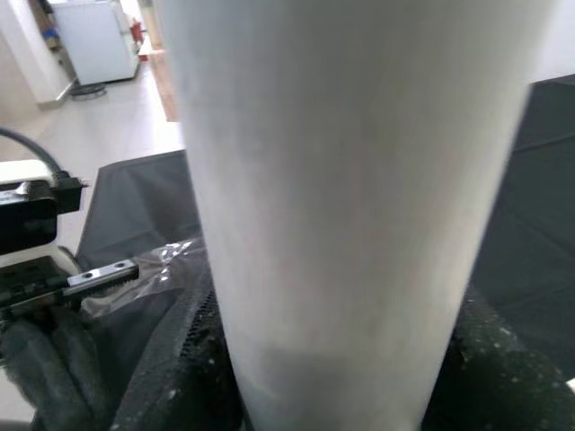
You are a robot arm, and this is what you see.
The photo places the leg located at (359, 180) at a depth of 4 cm.
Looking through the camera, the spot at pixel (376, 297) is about 5 cm away.
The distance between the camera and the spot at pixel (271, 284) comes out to 5 cm.
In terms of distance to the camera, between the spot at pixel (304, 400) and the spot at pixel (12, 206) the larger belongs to the spot at pixel (12, 206).
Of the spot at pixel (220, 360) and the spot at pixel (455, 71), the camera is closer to the spot at pixel (455, 71).
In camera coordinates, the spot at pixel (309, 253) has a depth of 5 cm.
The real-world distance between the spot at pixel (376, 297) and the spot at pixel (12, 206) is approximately 23 cm.
